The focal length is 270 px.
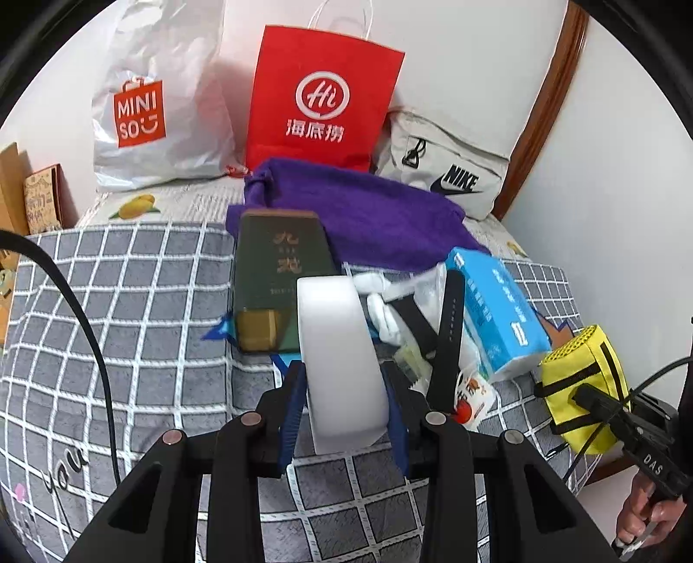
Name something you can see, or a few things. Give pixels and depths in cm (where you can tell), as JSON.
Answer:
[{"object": "red paper bag", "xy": [323, 104], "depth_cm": 33.9}, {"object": "dark green tin", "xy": [277, 277], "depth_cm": 18.3}, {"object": "purple towel", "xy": [368, 217], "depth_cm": 38.5}, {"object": "Miniso bag", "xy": [143, 113]}, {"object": "black strap", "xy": [448, 338], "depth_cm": 20.0}, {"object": "white sponge block", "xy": [340, 360], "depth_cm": 10.5}]

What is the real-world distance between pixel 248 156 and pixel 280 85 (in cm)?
14.0

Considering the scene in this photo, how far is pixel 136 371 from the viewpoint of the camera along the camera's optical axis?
0.159 meters

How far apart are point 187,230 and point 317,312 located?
0.225 m

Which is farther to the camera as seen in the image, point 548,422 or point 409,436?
point 548,422

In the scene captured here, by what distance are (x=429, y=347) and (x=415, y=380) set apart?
0.027m

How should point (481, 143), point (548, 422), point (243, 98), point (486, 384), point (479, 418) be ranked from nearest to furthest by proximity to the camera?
1. point (479, 418)
2. point (486, 384)
3. point (548, 422)
4. point (243, 98)
5. point (481, 143)

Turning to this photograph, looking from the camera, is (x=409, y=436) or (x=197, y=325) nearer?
(x=409, y=436)

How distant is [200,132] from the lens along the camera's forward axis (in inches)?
11.22

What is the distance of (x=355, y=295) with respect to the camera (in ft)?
0.420

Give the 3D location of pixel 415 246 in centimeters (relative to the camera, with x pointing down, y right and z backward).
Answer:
(-6.5, 8.8, -30.5)

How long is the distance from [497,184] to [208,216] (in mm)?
590

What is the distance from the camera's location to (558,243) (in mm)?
544

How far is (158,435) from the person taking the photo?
0.445 feet

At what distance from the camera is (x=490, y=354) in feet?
0.766

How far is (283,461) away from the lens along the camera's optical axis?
68 millimetres

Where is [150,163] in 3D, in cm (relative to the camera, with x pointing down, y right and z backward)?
(-20.0, -27.9, -27.4)

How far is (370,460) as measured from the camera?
171 mm
